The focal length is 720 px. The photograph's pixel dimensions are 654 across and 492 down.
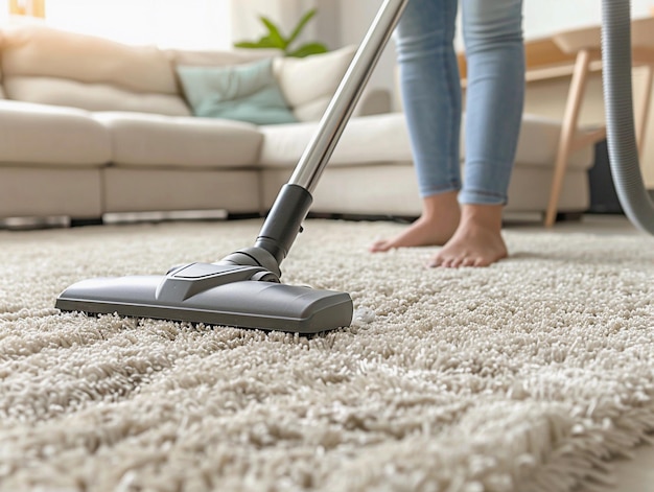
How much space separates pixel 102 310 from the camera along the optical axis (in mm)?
660

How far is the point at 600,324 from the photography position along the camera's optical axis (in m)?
0.64

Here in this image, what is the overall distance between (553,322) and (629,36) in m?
0.59

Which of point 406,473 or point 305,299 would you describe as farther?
point 305,299

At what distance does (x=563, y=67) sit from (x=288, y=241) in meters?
2.82

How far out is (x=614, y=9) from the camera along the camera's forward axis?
3.35ft

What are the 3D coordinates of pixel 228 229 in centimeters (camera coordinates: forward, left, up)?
(209, 29, 5)

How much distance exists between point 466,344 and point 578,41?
1888 millimetres

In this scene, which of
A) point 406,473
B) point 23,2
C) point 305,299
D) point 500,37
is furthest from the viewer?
point 23,2

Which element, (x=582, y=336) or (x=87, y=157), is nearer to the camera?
(x=582, y=336)

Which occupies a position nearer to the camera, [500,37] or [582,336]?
[582,336]

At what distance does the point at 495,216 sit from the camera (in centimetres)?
121

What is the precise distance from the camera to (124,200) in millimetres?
2377

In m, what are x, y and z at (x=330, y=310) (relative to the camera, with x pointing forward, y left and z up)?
(0.59, 0.00, -0.05)

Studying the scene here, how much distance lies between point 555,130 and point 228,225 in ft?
3.64

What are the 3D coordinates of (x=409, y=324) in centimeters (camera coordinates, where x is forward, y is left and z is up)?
(64, -7, -7)

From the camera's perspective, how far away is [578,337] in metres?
0.56

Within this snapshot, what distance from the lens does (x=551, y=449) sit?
1.19ft

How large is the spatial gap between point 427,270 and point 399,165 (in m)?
1.29

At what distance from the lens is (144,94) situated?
3086 millimetres

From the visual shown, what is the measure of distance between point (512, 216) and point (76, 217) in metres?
1.69

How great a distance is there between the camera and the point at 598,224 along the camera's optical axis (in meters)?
2.48

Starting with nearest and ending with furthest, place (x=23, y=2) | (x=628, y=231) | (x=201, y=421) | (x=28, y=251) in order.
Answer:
(x=201, y=421) < (x=28, y=251) < (x=628, y=231) < (x=23, y=2)
